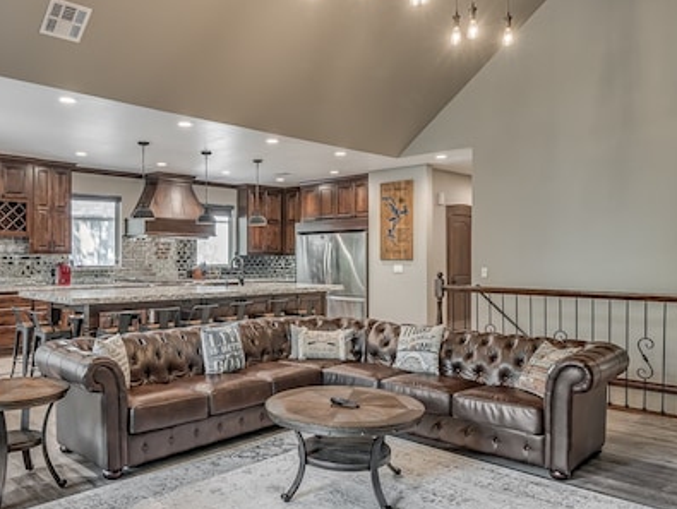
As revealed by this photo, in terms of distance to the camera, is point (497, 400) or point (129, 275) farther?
point (129, 275)

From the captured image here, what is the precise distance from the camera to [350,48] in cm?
583

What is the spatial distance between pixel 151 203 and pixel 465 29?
4.96 metres

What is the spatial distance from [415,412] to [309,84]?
3835 mm

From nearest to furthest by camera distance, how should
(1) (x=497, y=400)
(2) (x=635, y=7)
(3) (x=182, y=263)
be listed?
(1) (x=497, y=400), (2) (x=635, y=7), (3) (x=182, y=263)

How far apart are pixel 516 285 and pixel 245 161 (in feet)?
13.4

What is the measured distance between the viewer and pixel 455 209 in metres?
9.25

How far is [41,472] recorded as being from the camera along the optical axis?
3.59 m

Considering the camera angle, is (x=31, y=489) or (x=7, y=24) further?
(x=7, y=24)

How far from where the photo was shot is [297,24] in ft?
17.1

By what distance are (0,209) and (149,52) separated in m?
4.69

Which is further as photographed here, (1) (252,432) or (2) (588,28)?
(2) (588,28)

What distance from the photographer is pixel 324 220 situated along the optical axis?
1025 cm

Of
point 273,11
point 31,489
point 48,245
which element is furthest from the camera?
point 48,245

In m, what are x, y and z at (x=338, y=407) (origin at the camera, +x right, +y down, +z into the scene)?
(-0.01, 0.88, 3.37)

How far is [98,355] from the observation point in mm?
3678

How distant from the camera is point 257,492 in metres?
3.32

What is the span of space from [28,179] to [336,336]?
5592mm

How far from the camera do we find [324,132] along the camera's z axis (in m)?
6.85

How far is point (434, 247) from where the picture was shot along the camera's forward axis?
28.7 ft

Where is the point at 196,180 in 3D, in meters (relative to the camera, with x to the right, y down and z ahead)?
(-2.51, -1.29, 10.07)

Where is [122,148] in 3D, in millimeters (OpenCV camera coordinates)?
(-2787, -1363, 7329)

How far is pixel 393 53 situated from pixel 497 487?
174 inches
